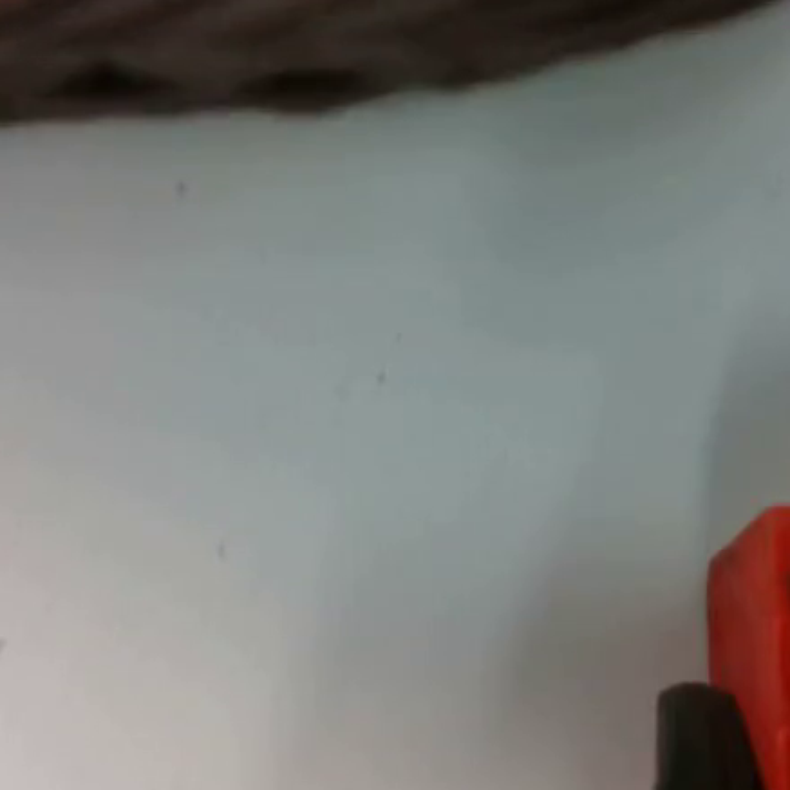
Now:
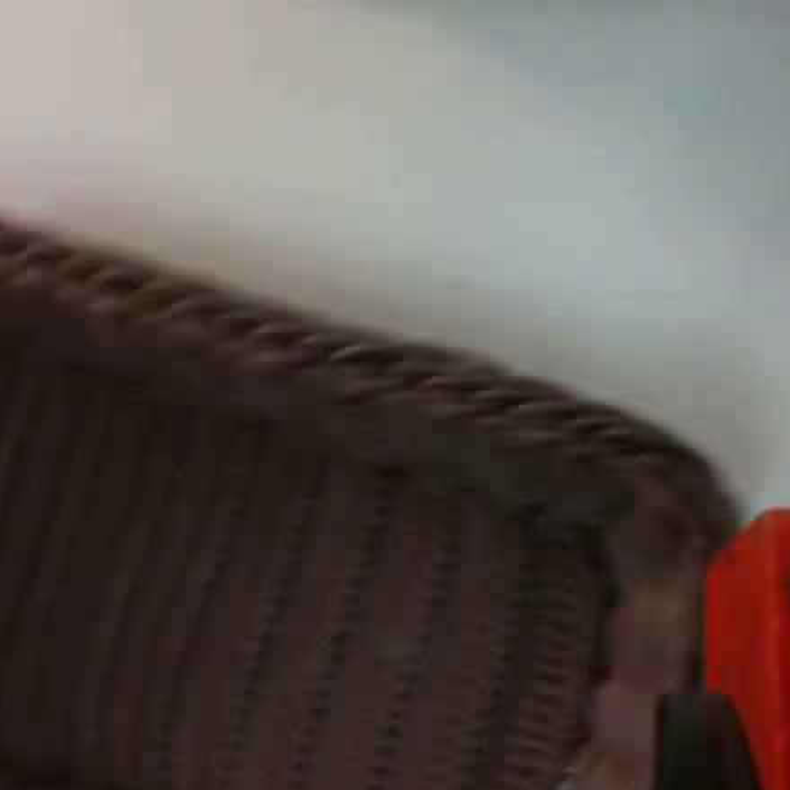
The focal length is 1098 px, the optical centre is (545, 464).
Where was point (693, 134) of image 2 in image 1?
[35, 533]
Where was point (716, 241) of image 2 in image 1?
[108, 788]
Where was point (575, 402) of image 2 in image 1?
out of view
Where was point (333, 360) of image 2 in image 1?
out of view
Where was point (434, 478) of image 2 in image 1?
out of view
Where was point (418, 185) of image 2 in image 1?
out of view
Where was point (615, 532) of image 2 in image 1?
out of view
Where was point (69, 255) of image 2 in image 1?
out of view
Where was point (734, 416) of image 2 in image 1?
out of view
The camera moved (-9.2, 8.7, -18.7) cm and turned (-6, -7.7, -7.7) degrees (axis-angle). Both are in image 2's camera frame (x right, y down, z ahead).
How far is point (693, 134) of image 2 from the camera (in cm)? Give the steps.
In image 1: (35, 533)
Lens distortion: small
Without the rotation = (35, 533) rotated by (6, 7.7, 7.7) degrees = (207, 361)
Parallax in x = 207 - 693 = -486 px
Pixels from centre = 207 - 545 = -338 px
Depth = (focal length · move right - pixels from centre · move ahead) / parallax = (1098 · (-9.2) - (-338) · (-18.7)) / (-486) = (-10101.6 - 6320.6) / (-486) = -16422.2 / (-486) = 33.8 cm
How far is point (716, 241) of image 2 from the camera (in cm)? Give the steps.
In image 1: (108, 788)
Lens distortion: small
Without the rotation = (108, 788) rotated by (6, 7.7, 7.7) degrees = (249, 608)
Parallax in x = 249 - 716 = -467 px
Pixels from centre = 249 - 545 = -296 px
Depth = (focal length · move right - pixels from centre · move ahead) / parallax = (1098 · (-9.2) - (-296) · (-18.7)) / (-467) = (-10101.6 - 5535.2) / (-467) = -15636.8 / (-467) = 33.5 cm
